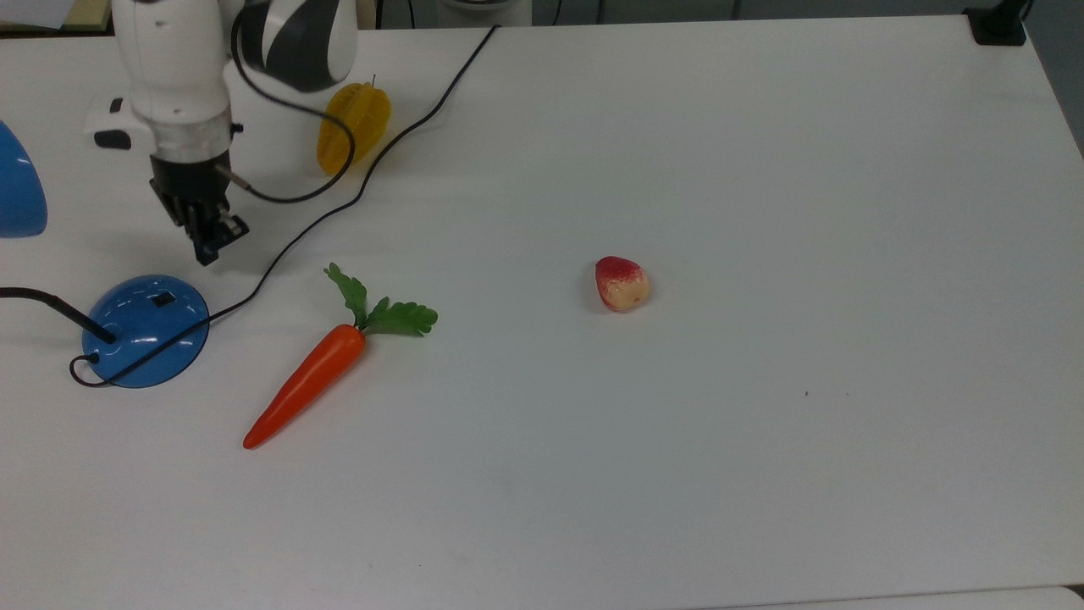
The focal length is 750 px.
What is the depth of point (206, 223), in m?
0.81
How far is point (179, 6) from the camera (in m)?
0.61
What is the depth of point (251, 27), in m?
0.69
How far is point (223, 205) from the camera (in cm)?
79.5
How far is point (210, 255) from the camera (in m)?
0.86
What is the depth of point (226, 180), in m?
0.78
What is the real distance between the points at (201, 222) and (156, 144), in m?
0.13
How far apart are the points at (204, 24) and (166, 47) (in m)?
0.04
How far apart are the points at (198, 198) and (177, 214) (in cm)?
7.6
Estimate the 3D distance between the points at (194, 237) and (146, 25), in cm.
29.4
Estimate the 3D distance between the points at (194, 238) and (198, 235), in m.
0.04
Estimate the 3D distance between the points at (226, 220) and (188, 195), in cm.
5.0
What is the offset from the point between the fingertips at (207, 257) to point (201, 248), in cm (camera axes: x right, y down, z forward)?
0.8, -0.9, -3.0
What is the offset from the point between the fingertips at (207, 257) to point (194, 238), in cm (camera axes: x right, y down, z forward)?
-0.1, -2.0, -3.1
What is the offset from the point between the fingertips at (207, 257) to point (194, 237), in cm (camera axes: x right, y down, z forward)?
-0.1, -2.1, -3.1
